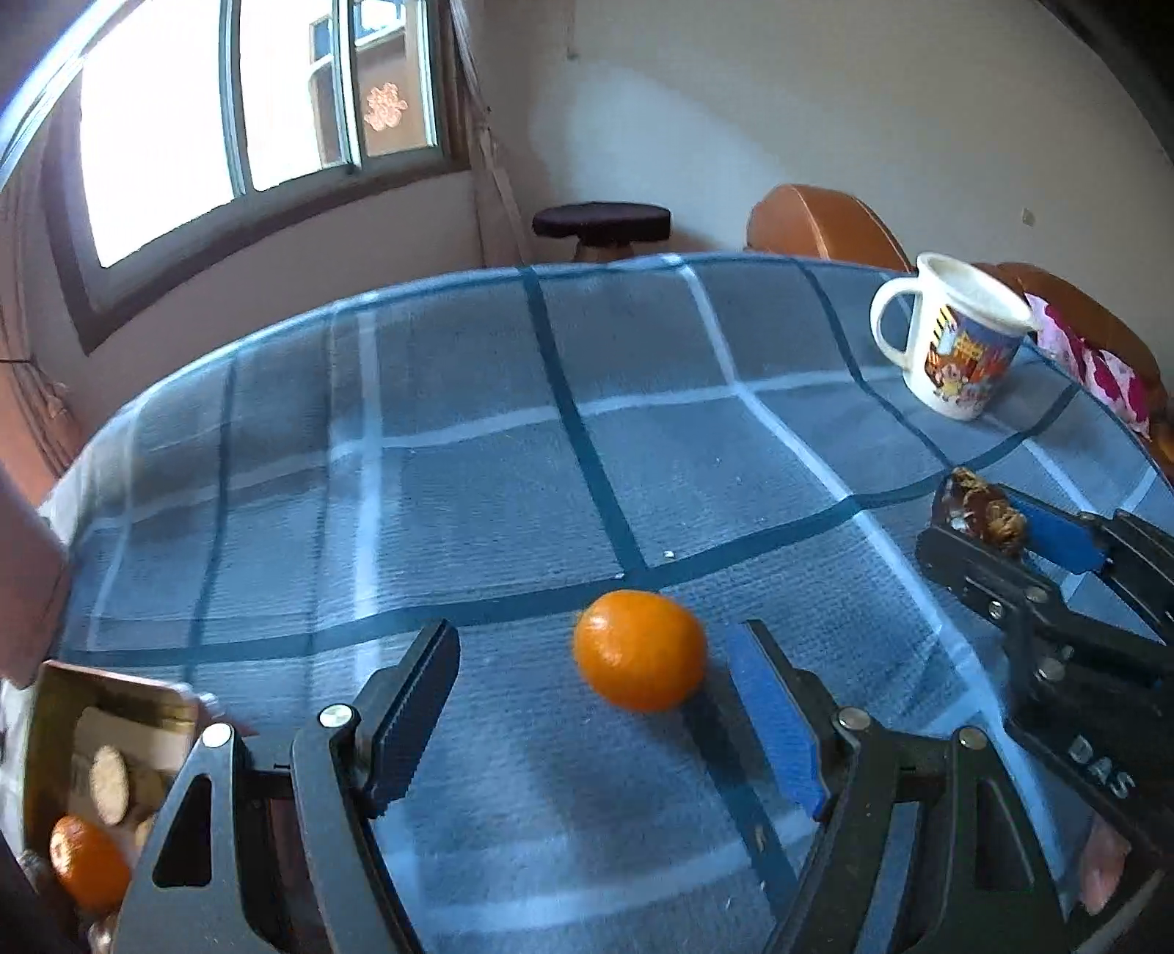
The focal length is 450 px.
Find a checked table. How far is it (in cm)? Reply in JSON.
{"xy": [477, 476], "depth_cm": 20.0}
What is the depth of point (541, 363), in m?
0.240
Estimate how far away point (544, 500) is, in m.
0.194
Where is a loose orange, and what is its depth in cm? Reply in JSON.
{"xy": [640, 650], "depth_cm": 11.7}
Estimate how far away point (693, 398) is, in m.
0.242
